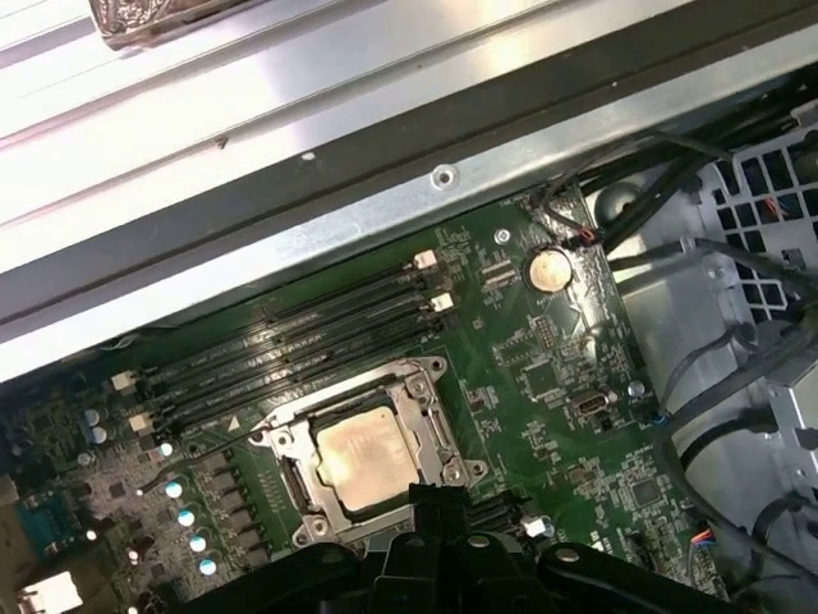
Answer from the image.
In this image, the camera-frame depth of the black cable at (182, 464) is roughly 248 mm.
